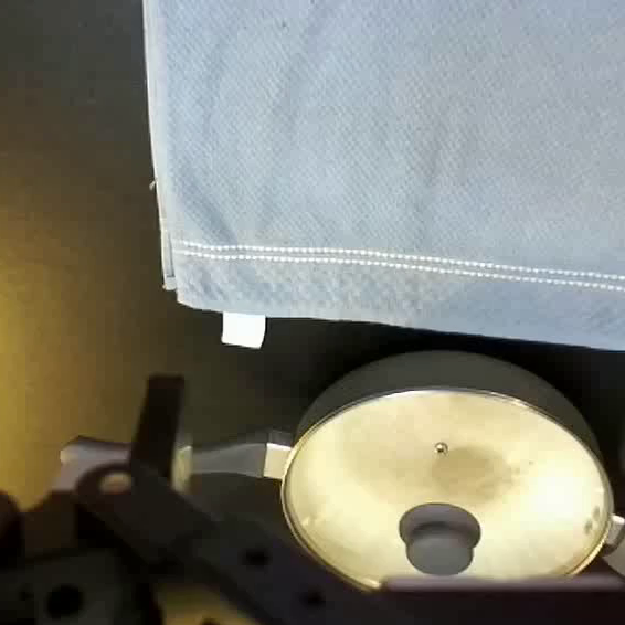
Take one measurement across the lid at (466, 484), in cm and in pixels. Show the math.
True size ≈ 25.7 cm
Edges: (283, 491), (605, 479)
Size in pixels = √((605 − 283)² + (491 − 479)²) = 322 px
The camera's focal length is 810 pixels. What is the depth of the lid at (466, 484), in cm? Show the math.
Distance from the camera = focal length × true size ÷ size in pixels = 810 × 25.7 ÷ 322 = 64.6 cm
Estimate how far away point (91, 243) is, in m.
0.659
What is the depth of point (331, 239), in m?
0.616
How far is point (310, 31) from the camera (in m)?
0.526
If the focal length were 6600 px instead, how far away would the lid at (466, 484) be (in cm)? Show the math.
Distance from the camera = focal length × true size ÷ size in pixels = 6600 × 25.7 ÷ 322 = 526.8 cm
